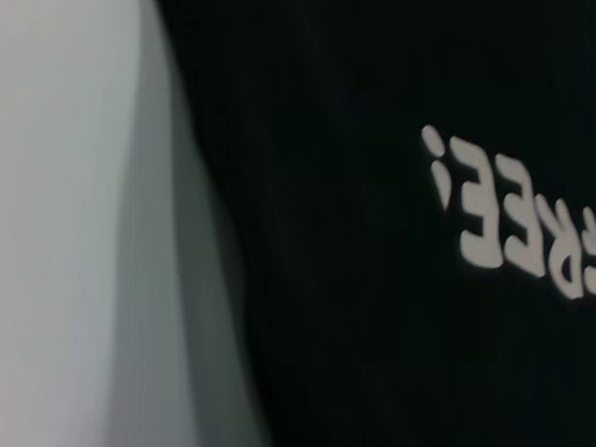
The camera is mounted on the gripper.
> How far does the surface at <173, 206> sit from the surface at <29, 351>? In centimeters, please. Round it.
Approx. 6 centimeters.
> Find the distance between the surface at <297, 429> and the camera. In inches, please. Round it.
Approx. 9 inches.
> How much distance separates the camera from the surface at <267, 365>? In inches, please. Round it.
Approx. 9 inches.
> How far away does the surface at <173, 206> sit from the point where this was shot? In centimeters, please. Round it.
Approx. 23 centimeters.
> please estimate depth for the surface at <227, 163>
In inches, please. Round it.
Approx. 9 inches.
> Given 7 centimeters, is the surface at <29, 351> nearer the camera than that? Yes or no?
No.
